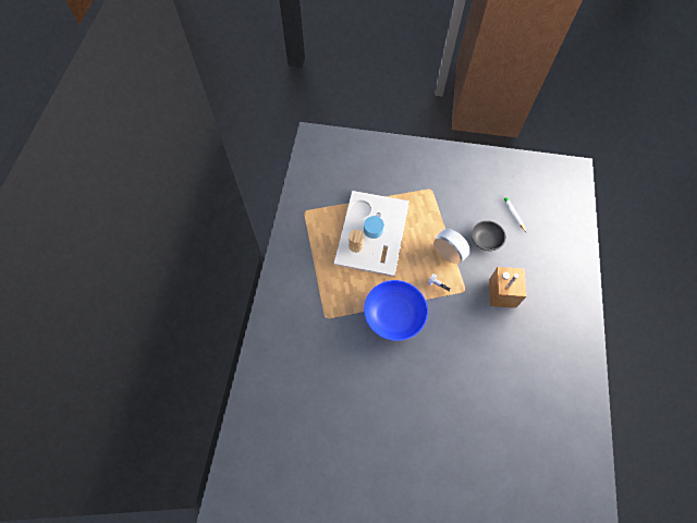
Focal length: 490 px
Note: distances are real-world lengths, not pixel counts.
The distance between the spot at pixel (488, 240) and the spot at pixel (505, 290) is 6.9 inches.
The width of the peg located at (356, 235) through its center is 1.4 inches.
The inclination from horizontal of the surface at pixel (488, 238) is 2°.
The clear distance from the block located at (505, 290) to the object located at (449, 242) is 2.7 inches.
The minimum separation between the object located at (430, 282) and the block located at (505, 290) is 3.6 inches.
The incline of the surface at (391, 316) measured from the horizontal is 0°.
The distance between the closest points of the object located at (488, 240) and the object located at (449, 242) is 1.5 inches.
